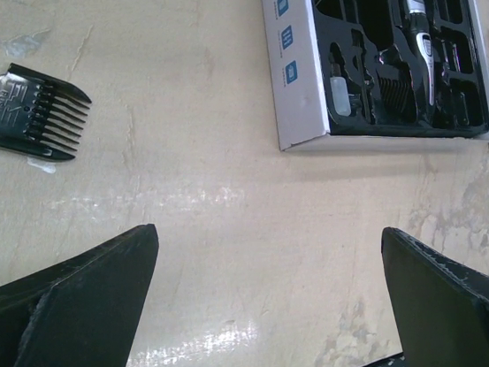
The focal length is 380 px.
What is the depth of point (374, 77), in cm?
33.3
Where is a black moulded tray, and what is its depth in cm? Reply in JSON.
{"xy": [355, 5], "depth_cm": 37.2}
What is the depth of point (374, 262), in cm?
37.2
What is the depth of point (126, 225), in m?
0.247
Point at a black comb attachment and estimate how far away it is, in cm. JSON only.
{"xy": [38, 107], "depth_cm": 22.0}
